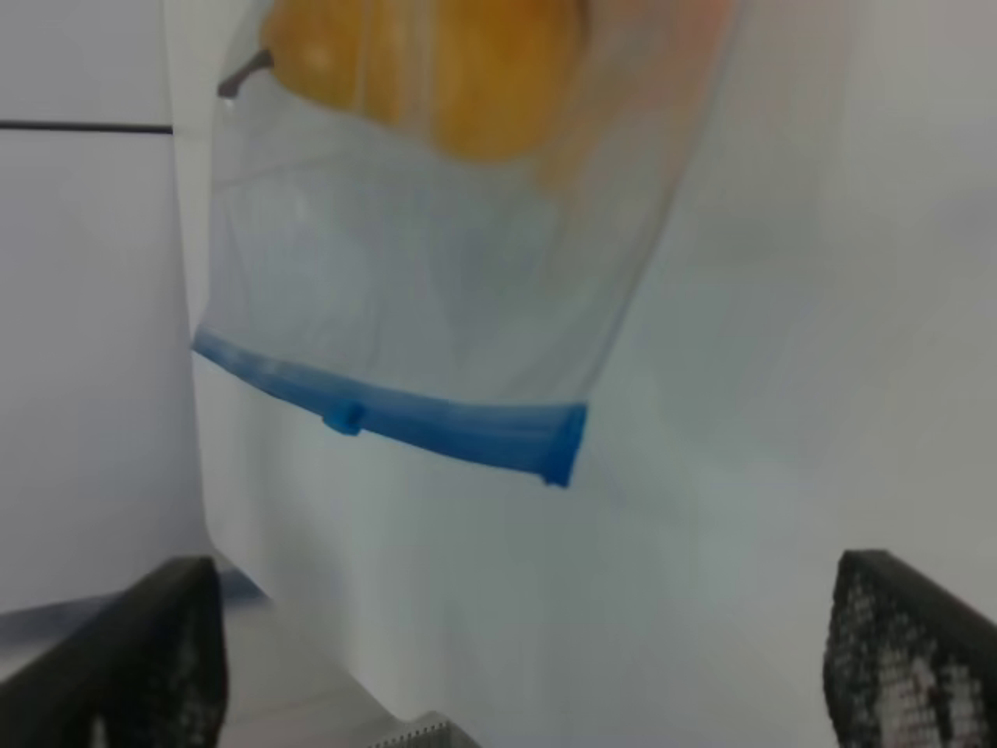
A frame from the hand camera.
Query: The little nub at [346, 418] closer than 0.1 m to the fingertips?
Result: Yep.
